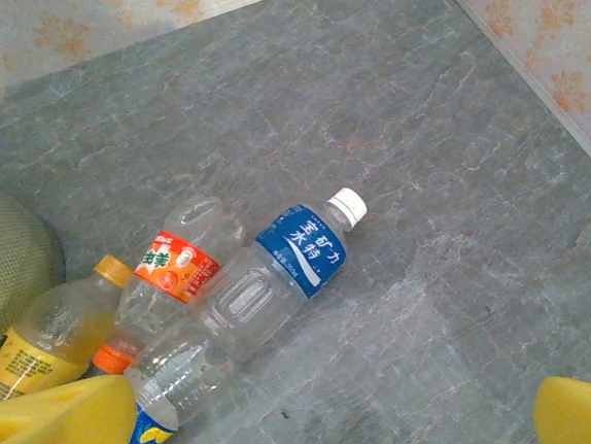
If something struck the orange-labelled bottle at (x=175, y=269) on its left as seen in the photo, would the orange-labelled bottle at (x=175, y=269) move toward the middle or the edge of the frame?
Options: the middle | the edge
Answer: the middle
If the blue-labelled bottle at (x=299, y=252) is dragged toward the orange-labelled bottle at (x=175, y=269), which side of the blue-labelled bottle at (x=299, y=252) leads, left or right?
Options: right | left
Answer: left
